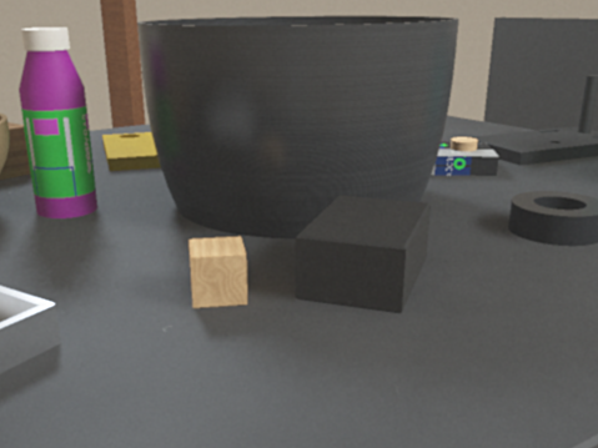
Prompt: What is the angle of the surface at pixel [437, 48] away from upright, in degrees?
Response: 0 deg

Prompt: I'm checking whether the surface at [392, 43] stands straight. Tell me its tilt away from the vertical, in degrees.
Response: 0 deg

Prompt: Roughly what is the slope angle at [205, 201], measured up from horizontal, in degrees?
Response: 74 deg

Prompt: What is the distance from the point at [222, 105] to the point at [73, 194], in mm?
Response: 144 mm

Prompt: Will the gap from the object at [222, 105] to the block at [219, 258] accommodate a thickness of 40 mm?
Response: yes

